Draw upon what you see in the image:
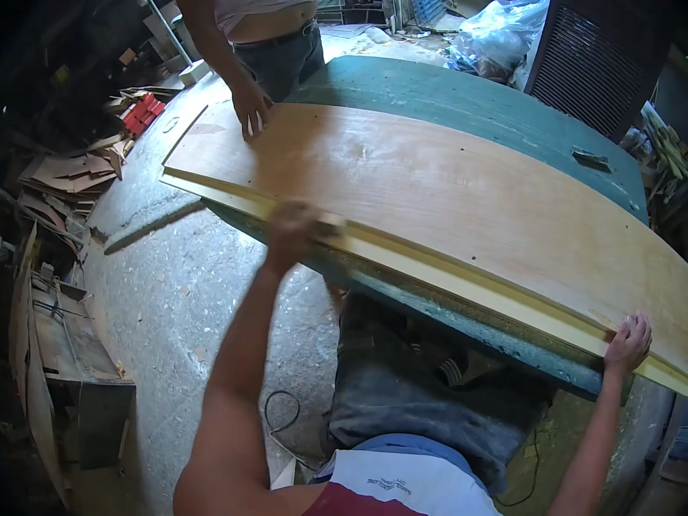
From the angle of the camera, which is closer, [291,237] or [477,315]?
[477,315]

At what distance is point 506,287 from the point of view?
386mm

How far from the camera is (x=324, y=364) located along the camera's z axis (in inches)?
42.71

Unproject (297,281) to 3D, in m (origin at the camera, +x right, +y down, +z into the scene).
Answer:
(-0.222, 0.111, 1.244)

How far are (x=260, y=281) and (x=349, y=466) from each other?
327 mm

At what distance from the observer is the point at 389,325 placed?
0.569m

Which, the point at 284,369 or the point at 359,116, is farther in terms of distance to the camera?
the point at 284,369

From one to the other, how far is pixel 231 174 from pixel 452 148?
0.537 metres

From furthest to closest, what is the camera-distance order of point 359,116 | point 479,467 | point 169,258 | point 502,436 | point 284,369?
1. point 169,258
2. point 284,369
3. point 359,116
4. point 502,436
5. point 479,467

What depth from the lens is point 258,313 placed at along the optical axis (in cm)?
42.1

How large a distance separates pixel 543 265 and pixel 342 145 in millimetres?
481

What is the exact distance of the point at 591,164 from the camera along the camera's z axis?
0.467 m

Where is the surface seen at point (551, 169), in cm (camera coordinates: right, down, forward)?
(46.3, -20.9, 43.5)

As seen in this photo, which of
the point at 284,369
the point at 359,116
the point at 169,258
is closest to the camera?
the point at 359,116

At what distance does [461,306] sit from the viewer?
0.428 metres

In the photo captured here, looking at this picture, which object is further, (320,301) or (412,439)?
(320,301)

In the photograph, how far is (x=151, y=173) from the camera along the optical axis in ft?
6.252

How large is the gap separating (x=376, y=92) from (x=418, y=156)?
361 mm

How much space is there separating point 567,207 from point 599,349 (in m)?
0.299

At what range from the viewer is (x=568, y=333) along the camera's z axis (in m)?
0.340

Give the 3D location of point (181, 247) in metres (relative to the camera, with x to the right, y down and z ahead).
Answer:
(-1.105, -0.084, 1.542)

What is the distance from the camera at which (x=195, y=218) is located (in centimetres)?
159.3

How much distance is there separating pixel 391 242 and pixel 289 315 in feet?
2.805
